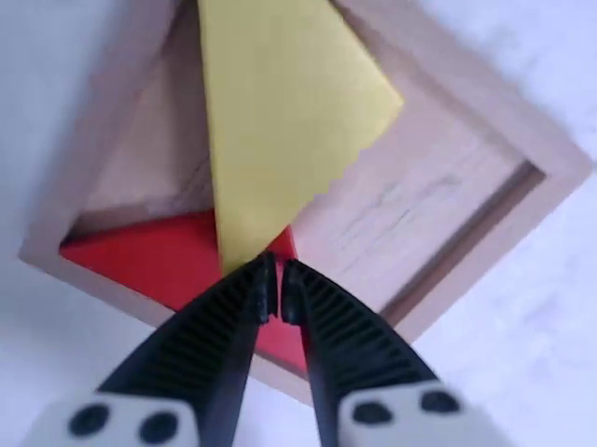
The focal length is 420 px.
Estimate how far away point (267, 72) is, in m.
0.107
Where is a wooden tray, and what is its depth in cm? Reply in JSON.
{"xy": [471, 167], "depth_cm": 12.5}
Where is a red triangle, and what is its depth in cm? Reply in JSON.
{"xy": [164, 258], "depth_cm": 13.7}
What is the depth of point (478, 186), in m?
0.127
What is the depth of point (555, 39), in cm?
10.9
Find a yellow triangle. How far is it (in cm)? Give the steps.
Position in the image: (301, 98)
Opposite edges: (210, 136), (389, 122)
Span in the image = √((389 - 210)² + (136 - 122)²) = 180 px
True span ≈ 4.9 cm
Depth = focal length × true span / span in the image = 420 × 4.9 / 180 = 11.4 cm
